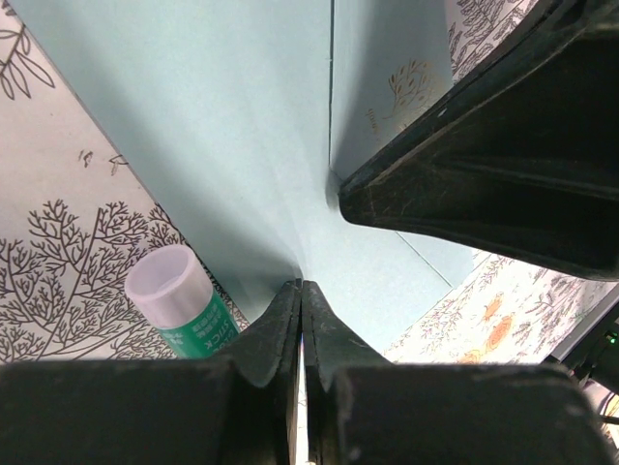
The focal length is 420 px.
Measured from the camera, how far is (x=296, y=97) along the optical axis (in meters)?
0.121

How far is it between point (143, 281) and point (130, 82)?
1.90 inches

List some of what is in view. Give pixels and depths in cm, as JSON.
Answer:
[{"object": "green glue stick", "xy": [181, 312], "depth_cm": 10.6}]

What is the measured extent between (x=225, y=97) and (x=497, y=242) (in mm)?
86

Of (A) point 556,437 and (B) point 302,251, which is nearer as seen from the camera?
(A) point 556,437

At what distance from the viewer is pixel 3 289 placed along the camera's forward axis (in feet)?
0.317

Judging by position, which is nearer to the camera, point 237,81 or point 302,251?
point 237,81

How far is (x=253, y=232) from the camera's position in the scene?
0.132 metres

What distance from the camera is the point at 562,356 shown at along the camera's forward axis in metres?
0.420

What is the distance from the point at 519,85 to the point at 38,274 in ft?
0.414

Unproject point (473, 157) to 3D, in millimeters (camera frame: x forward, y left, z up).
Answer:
(115, -45, 21)

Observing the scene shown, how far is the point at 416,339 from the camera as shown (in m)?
0.224

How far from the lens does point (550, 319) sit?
0.346m

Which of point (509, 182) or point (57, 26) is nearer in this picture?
point (57, 26)

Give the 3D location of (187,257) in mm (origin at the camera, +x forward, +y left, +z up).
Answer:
(110, 32, -7)

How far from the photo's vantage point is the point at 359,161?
14.5 cm

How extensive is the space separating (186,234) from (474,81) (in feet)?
0.290

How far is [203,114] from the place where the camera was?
10.7 centimetres
